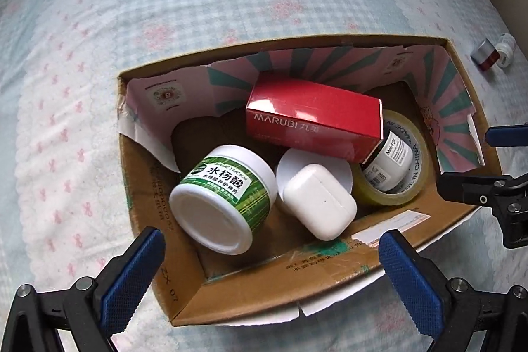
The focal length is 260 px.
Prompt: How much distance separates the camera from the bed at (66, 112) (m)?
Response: ~0.230 m.

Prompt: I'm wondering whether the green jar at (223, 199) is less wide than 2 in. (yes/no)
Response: No.

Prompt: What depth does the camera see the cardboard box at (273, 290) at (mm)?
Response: ~151 mm.

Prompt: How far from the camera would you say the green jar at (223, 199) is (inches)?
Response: ~6.2 in.

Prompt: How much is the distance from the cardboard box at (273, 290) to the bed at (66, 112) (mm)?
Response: ~300 mm.

